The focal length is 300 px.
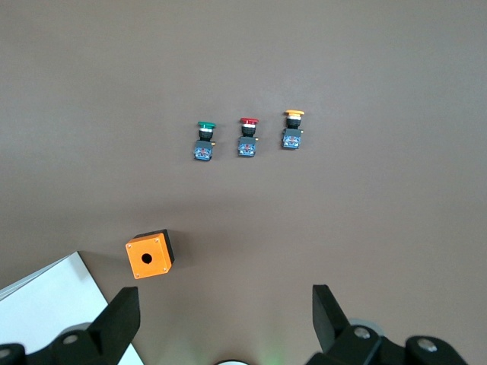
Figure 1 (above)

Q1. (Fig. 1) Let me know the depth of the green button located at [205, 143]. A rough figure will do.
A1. 0.61 m.

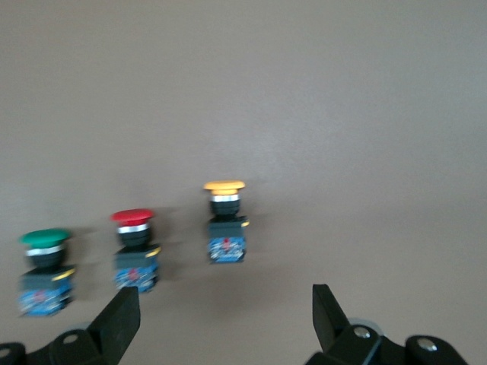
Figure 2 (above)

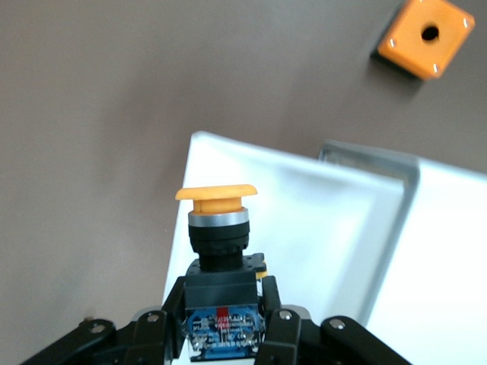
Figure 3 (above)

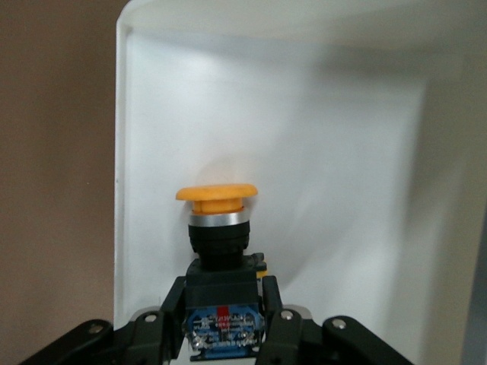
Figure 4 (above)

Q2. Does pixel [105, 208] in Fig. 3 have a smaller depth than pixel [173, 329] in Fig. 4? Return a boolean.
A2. False

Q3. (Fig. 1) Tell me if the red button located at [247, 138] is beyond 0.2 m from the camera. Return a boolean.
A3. True

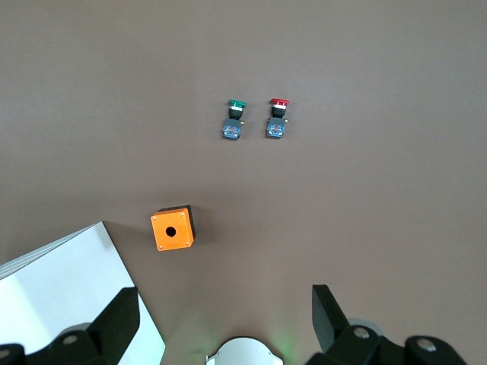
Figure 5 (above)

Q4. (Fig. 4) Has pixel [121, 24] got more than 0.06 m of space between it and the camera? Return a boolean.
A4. True

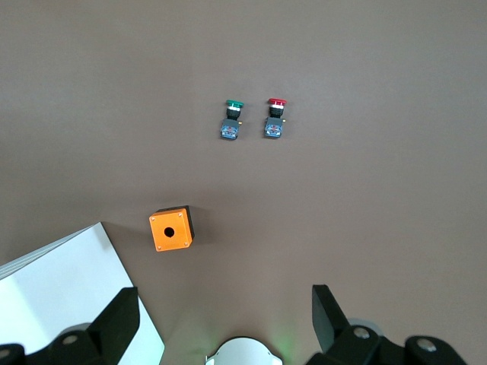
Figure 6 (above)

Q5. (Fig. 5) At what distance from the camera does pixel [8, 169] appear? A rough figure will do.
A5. 0.66 m.

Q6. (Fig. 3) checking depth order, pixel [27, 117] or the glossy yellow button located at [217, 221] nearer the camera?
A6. The glossy yellow button located at [217, 221].

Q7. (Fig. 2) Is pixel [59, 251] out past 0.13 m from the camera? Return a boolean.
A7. True

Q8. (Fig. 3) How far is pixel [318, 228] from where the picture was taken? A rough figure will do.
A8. 0.25 m.

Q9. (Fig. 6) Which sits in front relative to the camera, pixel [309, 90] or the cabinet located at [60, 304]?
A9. The cabinet located at [60, 304].

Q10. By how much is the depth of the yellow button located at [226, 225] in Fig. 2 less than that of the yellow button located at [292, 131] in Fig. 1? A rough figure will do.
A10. 0.32 m.

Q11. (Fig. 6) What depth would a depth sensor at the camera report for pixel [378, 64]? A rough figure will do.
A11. 0.61 m.

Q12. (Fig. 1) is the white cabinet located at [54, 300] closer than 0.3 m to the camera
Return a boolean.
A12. False

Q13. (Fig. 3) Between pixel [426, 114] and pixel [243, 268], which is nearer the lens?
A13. Pixel [243, 268].

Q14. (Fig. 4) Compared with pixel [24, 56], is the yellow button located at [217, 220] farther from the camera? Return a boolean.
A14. False

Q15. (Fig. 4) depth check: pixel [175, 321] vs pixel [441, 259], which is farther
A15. Pixel [441, 259].

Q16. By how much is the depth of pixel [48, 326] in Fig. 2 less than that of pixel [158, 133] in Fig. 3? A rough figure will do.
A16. 0.16 m.

